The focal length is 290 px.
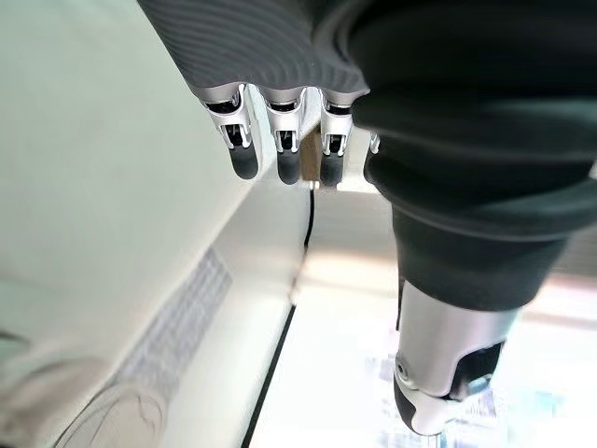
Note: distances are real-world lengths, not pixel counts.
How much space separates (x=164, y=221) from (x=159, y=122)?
139 mm

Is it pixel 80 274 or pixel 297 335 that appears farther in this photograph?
pixel 297 335

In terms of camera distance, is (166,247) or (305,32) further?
(166,247)

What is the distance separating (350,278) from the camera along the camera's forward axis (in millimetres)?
2372

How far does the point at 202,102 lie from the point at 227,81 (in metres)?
0.022

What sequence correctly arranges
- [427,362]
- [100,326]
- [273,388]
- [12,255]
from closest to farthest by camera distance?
1. [427,362]
2. [12,255]
3. [100,326]
4. [273,388]

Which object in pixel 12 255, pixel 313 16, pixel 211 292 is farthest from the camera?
pixel 211 292

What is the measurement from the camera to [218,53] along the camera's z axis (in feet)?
0.240

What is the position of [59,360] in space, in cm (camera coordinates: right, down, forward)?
(-32.7, 16.2, 38.4)

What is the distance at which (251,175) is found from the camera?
0.527ft

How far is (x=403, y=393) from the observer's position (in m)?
0.162

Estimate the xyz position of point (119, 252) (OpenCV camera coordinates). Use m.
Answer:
(-0.239, 0.017, 0.375)

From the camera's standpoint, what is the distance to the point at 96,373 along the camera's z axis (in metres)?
0.449

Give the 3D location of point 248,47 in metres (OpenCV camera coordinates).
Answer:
(-0.014, -0.046, 0.069)

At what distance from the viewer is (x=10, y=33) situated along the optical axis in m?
0.223

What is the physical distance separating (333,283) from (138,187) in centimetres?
207.5

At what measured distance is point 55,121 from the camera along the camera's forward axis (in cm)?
26.8

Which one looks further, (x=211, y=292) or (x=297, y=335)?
(x=297, y=335)

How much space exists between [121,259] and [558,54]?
442 mm

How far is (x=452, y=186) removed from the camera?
6.1cm

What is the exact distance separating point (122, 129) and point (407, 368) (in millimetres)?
365

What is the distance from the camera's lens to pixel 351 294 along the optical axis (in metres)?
2.231

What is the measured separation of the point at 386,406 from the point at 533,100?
217.8 cm
